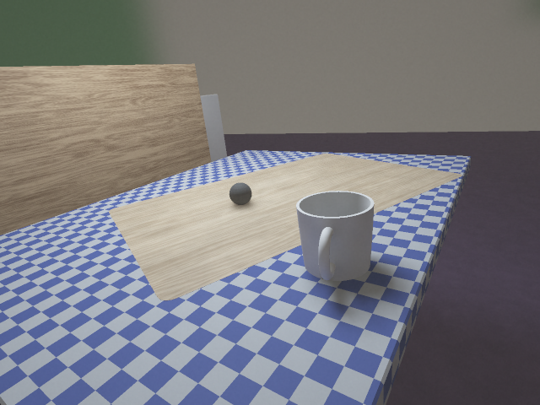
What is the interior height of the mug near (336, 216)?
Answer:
About 67 mm.
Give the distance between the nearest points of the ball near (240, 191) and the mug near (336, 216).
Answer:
About 198 mm.
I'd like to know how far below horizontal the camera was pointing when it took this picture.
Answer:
About 20°.
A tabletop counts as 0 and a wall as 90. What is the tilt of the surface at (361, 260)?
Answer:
About 86°.
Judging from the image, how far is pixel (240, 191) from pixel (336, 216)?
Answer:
About 215 mm.
